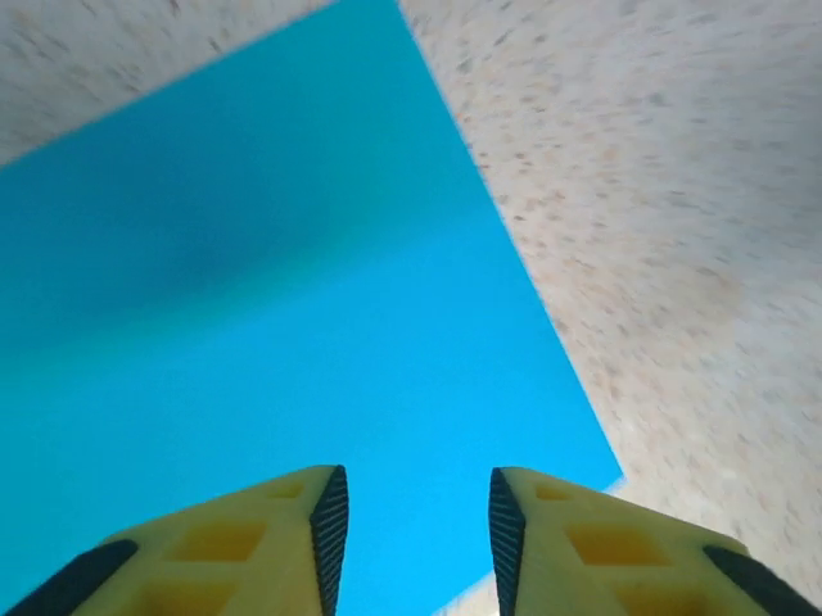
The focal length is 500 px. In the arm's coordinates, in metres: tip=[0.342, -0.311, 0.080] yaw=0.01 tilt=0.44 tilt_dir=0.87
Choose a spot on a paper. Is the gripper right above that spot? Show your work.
Paper: at (283, 320)
Where the gripper would land: (354, 383)
Error right in the image ≈ -0.021 m
Error up in the image ≈ 0.022 m
Image right, in the arm's axes = (cos(yaw), sin(yaw)) = (cos(0.01), sin(0.01)) = (1.000, 0.010)
Image up, in the arm's axes = (-sin(yaw), cos(yaw)) = (-0.010, 1.000)
Move = error right · image right + error up · image up = -0.021 · (1.000, 0.010) + 0.022 · (-0.010, 1.000) = (-0.021, 0.022) m
Goal = tip + move = (0.342, -0.311) + (-0.021, 0.022) = (0.321, -0.289) m
Length of the move = √((-0.021)² + 0.022²) = 0.030 m
Lined up (within 0.02 m)? 0.030 ≥ 0.02, so no
